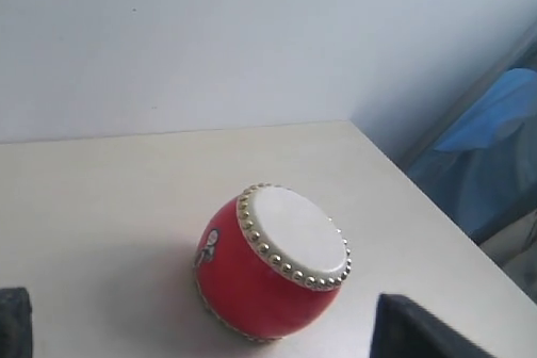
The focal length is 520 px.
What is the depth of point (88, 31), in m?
0.480
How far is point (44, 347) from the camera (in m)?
0.394
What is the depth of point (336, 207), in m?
0.761
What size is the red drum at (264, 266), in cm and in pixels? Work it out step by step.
Real size ≈ 14.3 cm
Edge pixels: (216, 315), (321, 210)
Size in the image = √((321 - 216)² + (315 - 210)²) = 148 px
